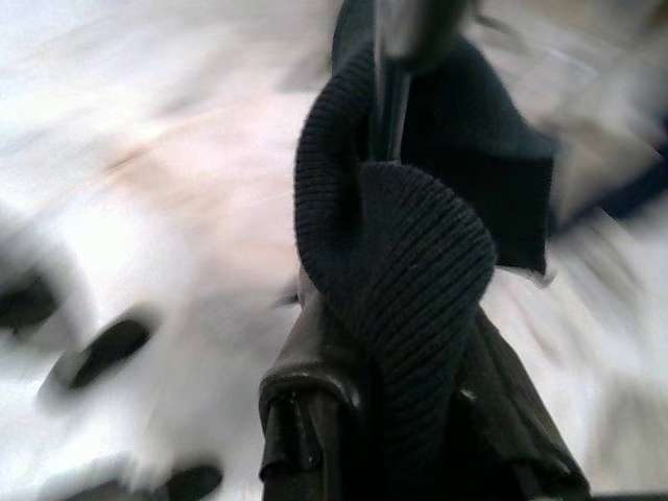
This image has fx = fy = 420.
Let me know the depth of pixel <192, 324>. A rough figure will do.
77 cm
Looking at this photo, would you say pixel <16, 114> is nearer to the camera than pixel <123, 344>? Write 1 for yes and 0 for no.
0
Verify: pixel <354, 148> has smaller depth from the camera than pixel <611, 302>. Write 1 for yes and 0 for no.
1
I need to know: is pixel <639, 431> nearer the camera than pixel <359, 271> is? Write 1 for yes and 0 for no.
0
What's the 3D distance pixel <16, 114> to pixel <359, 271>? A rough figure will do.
107 cm
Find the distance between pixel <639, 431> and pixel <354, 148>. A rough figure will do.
100 cm
